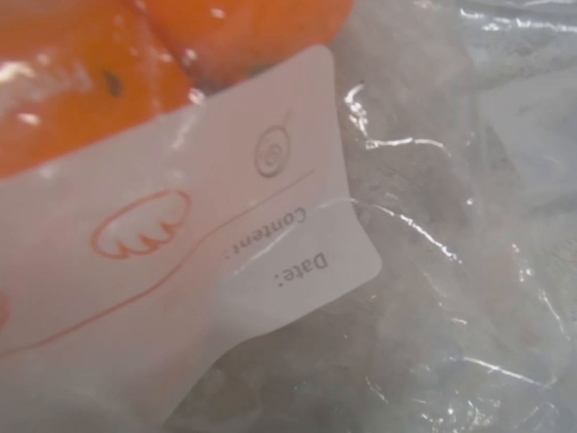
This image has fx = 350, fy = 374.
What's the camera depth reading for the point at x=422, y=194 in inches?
Around 5.0 inches.
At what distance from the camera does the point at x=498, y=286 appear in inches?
Roughly 4.8 inches from the viewpoint.
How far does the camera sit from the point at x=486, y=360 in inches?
Close to 4.6 inches.
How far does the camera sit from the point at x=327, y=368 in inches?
4.6 inches, roughly.
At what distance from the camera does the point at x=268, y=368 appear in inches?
That's 4.6 inches.
